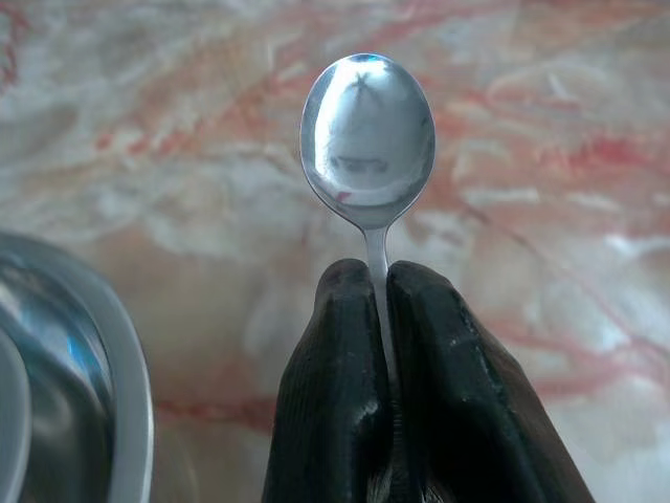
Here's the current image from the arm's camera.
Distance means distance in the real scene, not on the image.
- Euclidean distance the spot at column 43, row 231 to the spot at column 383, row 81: 18.2 cm.
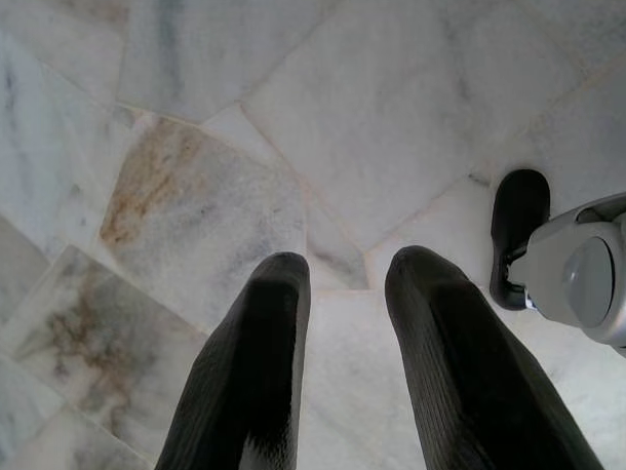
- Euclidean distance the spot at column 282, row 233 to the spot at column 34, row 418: 75.2 cm.
